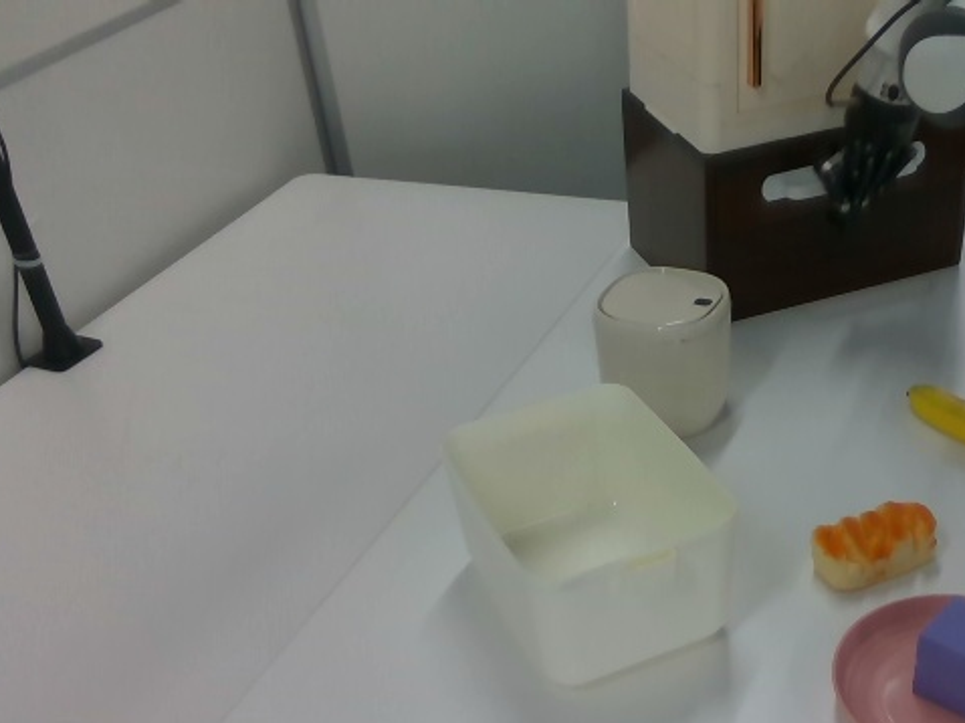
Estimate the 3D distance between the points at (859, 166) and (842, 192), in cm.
3.3
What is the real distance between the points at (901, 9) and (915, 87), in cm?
11.4
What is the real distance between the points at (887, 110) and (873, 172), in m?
0.11
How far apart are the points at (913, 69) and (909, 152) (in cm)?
26.7
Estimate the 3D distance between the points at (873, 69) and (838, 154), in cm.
10.7
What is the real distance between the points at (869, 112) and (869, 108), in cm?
0.4
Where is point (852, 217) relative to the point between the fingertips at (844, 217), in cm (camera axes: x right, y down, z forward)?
0.8, 0.2, -0.7
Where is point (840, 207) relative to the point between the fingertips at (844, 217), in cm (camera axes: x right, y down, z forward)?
-0.9, -0.6, -2.3
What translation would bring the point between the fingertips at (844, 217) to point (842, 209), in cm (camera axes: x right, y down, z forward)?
-0.7, -0.4, -2.5
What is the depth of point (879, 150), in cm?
131.1
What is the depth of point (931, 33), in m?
1.06
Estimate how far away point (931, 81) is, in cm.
107.3
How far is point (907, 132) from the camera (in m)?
1.27
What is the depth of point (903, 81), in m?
1.10
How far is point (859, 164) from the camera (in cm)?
131.2
